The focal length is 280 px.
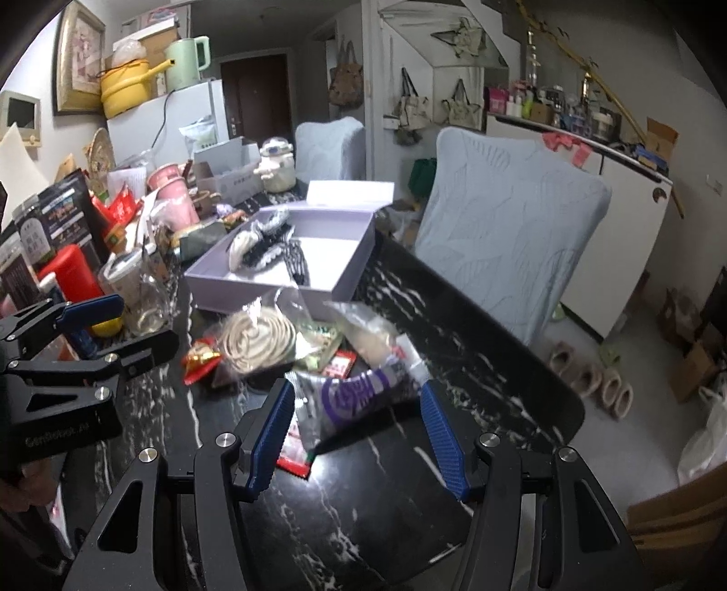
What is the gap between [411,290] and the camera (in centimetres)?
37.4

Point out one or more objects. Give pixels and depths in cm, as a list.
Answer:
- black marble table (373,509): 17.4 cm

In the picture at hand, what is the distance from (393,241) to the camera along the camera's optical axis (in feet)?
1.58

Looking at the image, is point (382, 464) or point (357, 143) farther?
point (357, 143)

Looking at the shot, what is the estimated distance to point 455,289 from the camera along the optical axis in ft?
1.24

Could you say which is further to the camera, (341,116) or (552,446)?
(341,116)

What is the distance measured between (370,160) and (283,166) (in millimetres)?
1477

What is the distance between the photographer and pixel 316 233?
19.15 inches

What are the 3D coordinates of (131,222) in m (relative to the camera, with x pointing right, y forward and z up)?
(-0.496, 0.443, 0.192)

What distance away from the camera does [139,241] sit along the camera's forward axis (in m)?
0.44

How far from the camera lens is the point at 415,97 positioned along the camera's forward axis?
1.67 meters

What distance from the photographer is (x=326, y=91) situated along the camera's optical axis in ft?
7.88

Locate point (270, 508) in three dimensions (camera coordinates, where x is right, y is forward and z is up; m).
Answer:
(-0.069, 0.173, -0.156)

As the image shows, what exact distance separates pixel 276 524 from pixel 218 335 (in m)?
0.20

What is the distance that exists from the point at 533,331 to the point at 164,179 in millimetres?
837

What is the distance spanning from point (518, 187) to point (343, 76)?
6.967 ft

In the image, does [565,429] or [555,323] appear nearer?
[565,429]

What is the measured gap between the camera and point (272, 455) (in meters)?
0.08
